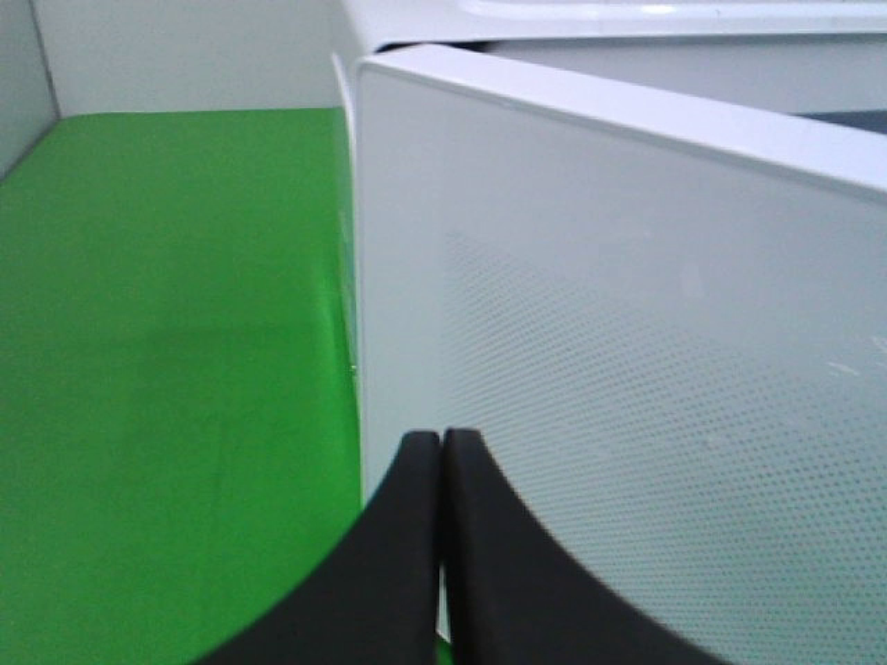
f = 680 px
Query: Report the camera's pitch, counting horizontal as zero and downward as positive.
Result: ~34°
